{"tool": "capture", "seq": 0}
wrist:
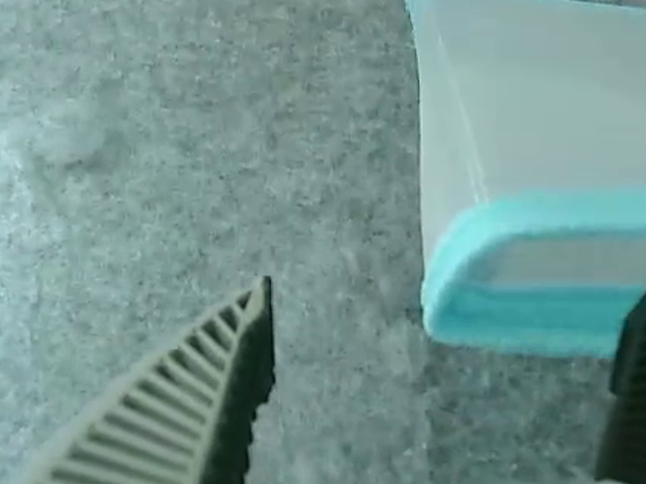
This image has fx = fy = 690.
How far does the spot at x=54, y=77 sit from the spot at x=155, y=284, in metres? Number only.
0.102
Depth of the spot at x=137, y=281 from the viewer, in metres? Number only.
0.263
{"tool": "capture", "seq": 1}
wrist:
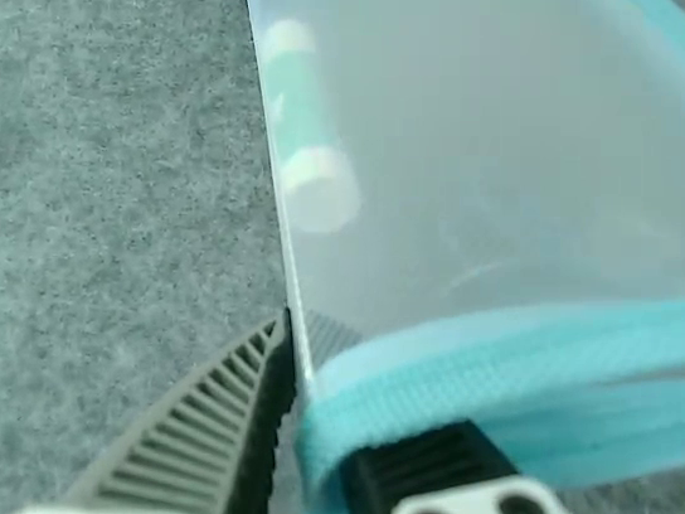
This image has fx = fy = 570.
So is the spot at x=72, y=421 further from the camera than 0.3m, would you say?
No
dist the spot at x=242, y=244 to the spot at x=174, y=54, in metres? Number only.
0.084
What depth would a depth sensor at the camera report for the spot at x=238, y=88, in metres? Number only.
0.222
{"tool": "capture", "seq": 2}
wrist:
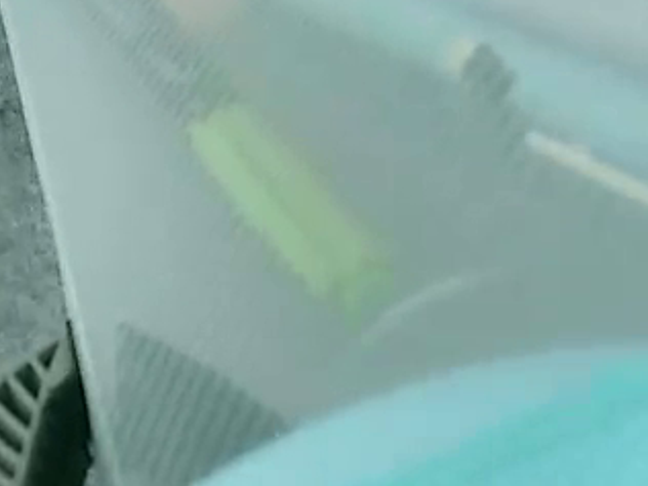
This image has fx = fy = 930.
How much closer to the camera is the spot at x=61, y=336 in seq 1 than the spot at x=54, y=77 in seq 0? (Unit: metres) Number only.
0.102
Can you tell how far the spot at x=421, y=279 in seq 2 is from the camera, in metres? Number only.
0.161
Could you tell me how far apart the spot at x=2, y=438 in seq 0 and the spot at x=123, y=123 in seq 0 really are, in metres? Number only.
0.125
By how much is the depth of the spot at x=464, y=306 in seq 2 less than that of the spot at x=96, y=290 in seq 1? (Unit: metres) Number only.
0.034
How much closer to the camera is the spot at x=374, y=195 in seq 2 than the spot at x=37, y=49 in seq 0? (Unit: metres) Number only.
0.126
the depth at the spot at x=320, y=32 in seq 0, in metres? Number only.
0.298
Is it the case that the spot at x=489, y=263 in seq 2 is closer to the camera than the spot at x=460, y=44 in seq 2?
Yes
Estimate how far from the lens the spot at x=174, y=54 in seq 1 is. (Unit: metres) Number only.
0.225
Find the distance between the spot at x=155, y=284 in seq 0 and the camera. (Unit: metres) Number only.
0.262
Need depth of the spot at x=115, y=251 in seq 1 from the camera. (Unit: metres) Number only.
0.196
